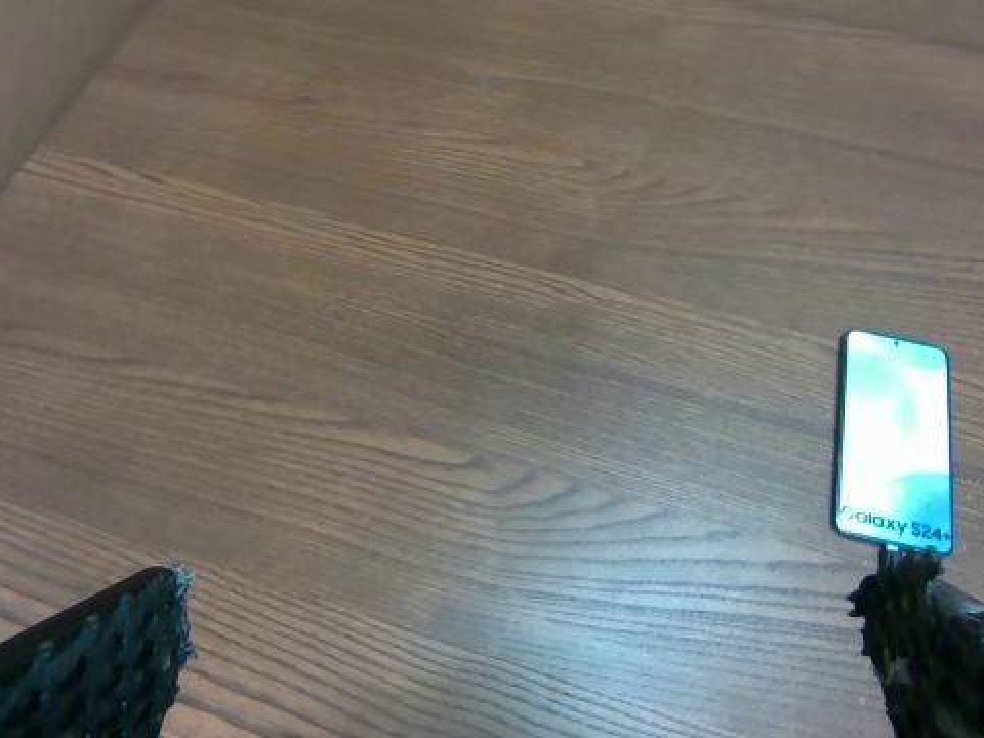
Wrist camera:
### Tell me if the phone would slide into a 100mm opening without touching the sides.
yes

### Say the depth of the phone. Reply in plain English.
It's about 479mm away.

